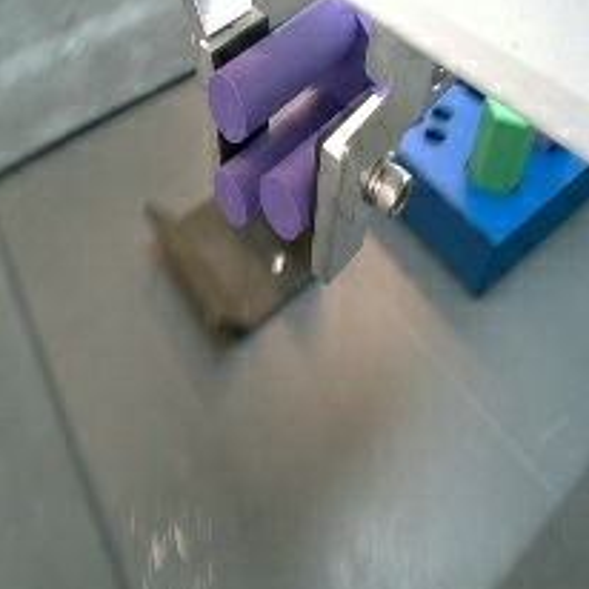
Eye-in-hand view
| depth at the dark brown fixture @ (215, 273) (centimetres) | 38 |
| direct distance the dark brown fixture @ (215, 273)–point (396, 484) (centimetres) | 19 |
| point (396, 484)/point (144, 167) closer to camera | point (396, 484) |
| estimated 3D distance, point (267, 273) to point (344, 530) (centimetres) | 17 |
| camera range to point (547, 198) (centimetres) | 36 |
